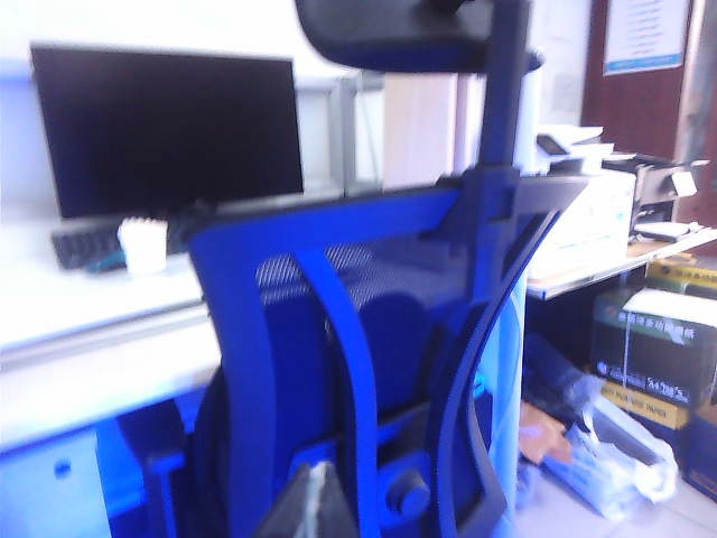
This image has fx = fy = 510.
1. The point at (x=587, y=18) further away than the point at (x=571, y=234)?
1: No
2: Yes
2
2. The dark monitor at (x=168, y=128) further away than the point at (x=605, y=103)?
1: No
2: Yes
1
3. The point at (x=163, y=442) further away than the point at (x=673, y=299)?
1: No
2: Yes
1
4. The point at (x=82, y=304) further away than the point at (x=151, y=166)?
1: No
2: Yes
1
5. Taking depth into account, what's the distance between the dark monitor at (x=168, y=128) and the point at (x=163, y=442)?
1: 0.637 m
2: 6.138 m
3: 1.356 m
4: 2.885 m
1
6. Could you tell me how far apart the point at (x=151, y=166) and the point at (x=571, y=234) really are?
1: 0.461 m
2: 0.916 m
2
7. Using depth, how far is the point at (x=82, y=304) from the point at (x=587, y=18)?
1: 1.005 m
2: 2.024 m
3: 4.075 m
2
